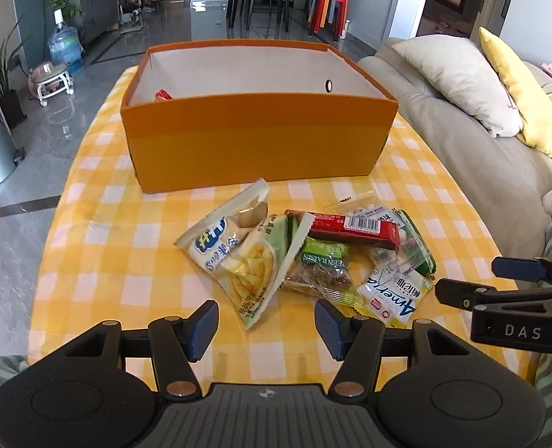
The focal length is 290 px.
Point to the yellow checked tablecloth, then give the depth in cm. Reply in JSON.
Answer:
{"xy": [112, 212], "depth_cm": 28.6}

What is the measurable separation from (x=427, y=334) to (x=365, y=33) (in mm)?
2899

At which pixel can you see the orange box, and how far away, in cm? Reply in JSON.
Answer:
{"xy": [257, 136], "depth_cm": 28.5}

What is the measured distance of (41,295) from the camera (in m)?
0.214

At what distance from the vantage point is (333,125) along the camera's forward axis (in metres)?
0.294

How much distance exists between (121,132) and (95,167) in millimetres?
85

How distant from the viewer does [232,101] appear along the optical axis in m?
0.245

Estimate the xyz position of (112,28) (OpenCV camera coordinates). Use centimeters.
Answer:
(-191.9, -239.5, 239.7)

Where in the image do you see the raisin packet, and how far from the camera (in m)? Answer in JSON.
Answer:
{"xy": [322, 267], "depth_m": 0.235}

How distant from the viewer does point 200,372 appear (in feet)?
0.654

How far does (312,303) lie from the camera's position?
249mm

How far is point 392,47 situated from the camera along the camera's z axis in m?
0.695

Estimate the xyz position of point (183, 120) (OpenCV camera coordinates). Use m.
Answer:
(-0.087, -0.099, 0.248)

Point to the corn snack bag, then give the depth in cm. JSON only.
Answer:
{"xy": [238, 258], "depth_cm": 20.5}

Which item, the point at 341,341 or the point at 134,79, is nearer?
the point at 341,341

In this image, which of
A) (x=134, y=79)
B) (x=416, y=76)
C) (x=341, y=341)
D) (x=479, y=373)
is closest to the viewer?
(x=479, y=373)

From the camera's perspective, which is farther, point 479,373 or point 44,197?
point 44,197

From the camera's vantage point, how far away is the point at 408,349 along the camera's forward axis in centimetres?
8.9

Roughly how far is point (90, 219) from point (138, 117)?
0.131 meters

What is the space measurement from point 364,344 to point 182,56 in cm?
44.7

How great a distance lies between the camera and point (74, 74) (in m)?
1.563
